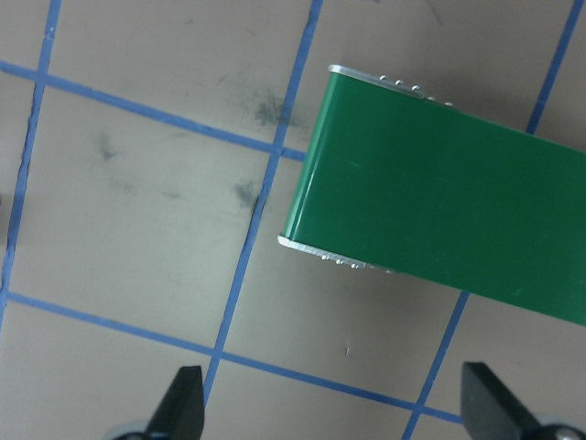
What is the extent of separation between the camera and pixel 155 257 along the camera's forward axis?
17.83 inches

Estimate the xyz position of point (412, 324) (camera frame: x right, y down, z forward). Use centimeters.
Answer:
(12.7, 11.6, 46.8)

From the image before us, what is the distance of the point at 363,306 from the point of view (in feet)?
1.522

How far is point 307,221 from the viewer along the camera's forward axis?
374 mm

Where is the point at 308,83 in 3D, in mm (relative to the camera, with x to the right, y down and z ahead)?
(11, -134, 421)

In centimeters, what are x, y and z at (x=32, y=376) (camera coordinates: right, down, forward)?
(-29.9, 17.8, 47.7)

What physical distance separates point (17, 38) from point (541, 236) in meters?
0.531

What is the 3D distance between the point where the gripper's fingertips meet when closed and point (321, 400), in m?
0.357

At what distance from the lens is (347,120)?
360 mm

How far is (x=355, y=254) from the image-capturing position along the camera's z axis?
38.0 cm

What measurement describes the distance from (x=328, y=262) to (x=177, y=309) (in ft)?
0.567

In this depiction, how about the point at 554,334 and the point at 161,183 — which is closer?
the point at 161,183

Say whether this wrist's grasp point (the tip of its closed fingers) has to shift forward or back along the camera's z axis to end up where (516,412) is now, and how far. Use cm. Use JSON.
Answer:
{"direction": "back", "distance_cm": 4.8}

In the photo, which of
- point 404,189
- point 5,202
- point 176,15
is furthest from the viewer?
point 5,202

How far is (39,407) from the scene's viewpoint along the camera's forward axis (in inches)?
19.06

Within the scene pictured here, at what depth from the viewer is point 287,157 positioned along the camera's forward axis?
0.433 meters

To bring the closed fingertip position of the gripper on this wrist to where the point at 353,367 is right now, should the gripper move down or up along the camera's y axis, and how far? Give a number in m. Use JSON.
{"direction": "down", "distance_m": 0.108}

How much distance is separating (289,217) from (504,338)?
0.951 ft

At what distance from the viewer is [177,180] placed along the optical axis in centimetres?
43.8

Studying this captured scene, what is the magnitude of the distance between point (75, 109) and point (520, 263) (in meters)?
0.454

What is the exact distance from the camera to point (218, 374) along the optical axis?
478 millimetres

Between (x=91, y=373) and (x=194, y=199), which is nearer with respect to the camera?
(x=194, y=199)

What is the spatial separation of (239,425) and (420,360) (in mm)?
221

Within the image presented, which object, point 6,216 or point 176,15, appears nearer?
point 176,15

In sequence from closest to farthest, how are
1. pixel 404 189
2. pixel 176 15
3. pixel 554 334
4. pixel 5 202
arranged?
pixel 404 189
pixel 176 15
pixel 5 202
pixel 554 334

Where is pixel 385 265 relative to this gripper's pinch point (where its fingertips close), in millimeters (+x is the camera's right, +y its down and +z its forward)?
(69, -17, 223)

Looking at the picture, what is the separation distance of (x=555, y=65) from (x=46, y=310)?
591 millimetres
